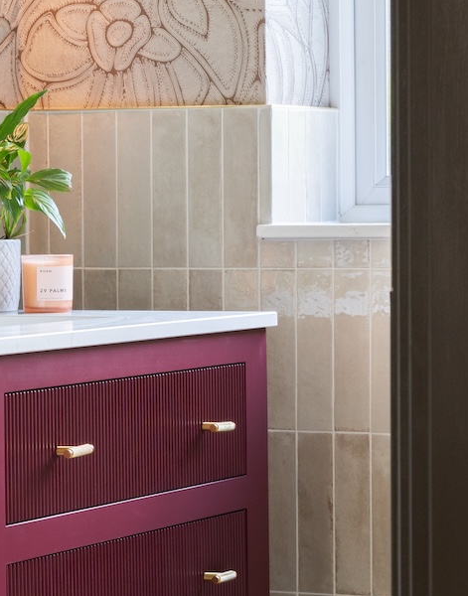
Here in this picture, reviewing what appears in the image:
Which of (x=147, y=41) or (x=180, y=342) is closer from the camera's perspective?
(x=180, y=342)

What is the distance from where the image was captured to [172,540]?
2.51 metres

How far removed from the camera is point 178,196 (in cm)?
301

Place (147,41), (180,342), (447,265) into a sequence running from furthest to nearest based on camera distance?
1. (147,41)
2. (180,342)
3. (447,265)

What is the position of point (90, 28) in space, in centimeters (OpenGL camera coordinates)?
(-26, 49, -310)

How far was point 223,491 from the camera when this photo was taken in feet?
8.66

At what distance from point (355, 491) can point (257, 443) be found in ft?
0.81

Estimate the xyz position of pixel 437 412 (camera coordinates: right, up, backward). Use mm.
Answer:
(165, -93, -1406)

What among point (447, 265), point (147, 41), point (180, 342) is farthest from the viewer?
point (147, 41)

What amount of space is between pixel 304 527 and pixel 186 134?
70 centimetres

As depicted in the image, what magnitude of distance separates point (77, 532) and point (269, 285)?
783mm

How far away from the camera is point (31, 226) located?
10.3ft

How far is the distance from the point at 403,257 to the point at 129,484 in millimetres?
1077

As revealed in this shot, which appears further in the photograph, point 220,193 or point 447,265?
point 220,193

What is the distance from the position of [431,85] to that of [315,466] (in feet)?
5.25

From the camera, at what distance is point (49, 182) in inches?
110

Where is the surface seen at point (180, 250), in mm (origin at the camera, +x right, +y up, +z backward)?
(-93, 82, -3012)

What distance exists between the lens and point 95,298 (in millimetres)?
3082

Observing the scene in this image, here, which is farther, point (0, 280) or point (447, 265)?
point (0, 280)

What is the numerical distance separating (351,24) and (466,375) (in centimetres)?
184

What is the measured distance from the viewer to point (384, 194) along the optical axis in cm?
317

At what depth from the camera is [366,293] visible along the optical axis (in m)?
2.89

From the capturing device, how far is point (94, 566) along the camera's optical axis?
2329mm
